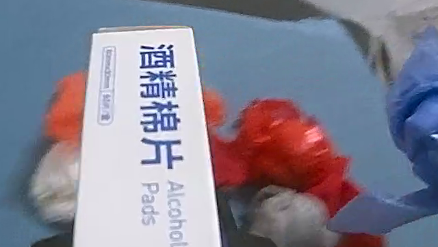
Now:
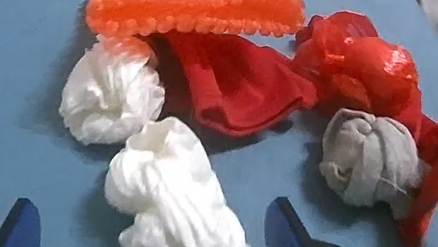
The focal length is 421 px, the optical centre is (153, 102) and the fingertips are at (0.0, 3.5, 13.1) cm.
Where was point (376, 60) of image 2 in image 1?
[293, 141]
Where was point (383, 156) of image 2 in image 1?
[295, 229]
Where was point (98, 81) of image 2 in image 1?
[61, 174]
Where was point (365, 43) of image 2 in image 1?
[284, 127]
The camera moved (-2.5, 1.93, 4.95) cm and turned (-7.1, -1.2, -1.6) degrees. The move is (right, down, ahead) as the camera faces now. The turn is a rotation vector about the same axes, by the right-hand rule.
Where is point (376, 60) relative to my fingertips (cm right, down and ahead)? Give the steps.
In image 1: (293, 141)
Lens distortion: too large to triangulate
Depth by eye ≈ 19.9 cm
Right of the camera ≈ 11.8 cm
Down from the camera ≈ -2.2 cm
From the fingertips = (right, down, depth) - fingertips = (11.8, -2.2, 19.9) - (0.0, 3.5, 13.1) = (11.8, -5.7, 6.8) cm
Is that point where the fingertips would close? no
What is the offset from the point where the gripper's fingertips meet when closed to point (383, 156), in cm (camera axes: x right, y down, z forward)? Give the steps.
In image 1: (295, 229)
Lens distortion: too large to triangulate
Depth by eye ≈ 16.9 cm
Right of the camera ≈ 10.4 cm
Down from the camera ≈ 2.5 cm
From the fingertips = (right, down, depth) - fingertips = (10.4, 2.5, 16.9) - (0.0, 3.5, 13.1) = (10.4, -1.0, 3.8) cm
Is that point where the fingertips would close? no
